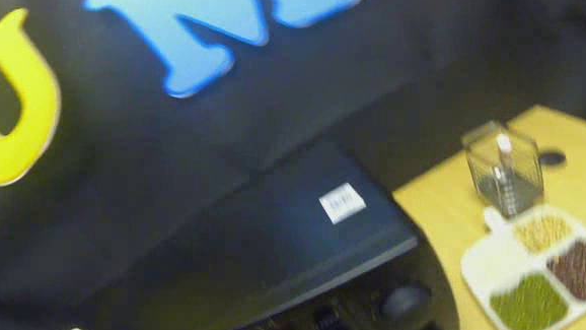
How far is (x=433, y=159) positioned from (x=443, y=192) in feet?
0.257

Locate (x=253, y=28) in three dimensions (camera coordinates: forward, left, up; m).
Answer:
(0.453, 0.051, 0.237)

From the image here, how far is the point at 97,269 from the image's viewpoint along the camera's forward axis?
0.506 metres

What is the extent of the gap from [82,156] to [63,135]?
0.184ft

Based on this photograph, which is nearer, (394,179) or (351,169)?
(351,169)

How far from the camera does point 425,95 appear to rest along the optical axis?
0.515 m

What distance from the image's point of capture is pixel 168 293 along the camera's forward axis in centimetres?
27.9

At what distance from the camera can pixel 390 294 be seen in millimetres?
188

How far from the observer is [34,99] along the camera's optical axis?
374mm

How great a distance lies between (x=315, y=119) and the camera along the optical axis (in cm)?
50.6

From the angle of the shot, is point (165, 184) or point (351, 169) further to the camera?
point (165, 184)

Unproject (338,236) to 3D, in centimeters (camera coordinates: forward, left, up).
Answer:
(22.5, -3.3, -5.6)

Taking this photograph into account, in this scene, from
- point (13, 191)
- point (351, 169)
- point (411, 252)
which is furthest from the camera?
point (13, 191)

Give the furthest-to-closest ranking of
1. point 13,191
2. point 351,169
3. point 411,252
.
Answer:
point 13,191 → point 351,169 → point 411,252

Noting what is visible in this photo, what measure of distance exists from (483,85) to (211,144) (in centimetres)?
49.7

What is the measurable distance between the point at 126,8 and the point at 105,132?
236mm

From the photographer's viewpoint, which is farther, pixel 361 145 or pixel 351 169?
pixel 361 145

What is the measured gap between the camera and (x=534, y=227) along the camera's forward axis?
32.0 cm

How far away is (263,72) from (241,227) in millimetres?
279

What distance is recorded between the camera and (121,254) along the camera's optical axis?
1.685ft

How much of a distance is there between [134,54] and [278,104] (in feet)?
0.788

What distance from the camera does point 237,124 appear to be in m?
0.492

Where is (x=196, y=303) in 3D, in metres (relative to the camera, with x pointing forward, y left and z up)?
(0.240, 0.081, -0.128)
